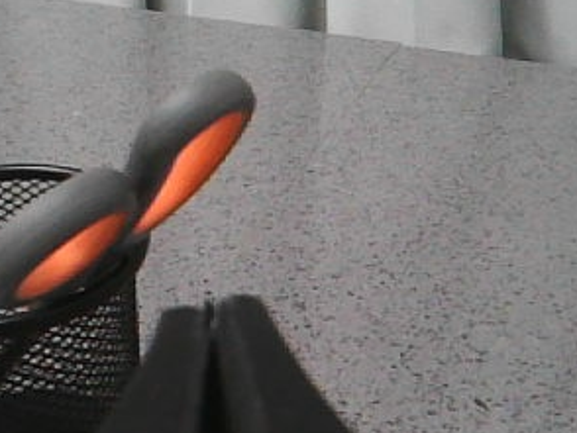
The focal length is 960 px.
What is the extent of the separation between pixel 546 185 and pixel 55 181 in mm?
287

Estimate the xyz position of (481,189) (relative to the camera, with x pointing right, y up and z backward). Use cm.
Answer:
(10.0, 1.5, -51.0)

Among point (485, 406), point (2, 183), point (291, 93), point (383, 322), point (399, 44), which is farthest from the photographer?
point (399, 44)

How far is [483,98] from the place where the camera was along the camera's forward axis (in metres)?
0.607

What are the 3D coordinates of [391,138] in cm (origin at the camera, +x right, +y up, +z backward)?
(5.9, 4.5, -55.8)

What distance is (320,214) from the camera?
484 millimetres

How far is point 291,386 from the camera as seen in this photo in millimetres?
93

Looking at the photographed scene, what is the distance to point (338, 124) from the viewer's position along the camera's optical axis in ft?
1.880

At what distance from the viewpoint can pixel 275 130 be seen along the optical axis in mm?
567

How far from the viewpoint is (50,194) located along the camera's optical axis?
0.199 m

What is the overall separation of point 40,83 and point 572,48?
1.224ft

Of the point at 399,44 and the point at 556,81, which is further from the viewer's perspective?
the point at 399,44

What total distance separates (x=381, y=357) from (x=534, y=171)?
0.599ft

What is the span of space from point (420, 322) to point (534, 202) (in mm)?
123

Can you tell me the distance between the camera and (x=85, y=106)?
59.3cm

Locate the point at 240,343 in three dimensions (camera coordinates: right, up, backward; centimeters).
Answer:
(-0.5, -1.3, -10.1)

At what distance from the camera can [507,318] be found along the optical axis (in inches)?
16.28

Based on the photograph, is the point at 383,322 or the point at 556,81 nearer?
the point at 383,322

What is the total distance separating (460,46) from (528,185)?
0.635 feet

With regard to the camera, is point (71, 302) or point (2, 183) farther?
point (2, 183)

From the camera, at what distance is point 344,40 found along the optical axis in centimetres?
69.6

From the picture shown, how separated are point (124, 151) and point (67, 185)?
344mm

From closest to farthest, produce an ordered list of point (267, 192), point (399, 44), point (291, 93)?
point (267, 192), point (291, 93), point (399, 44)
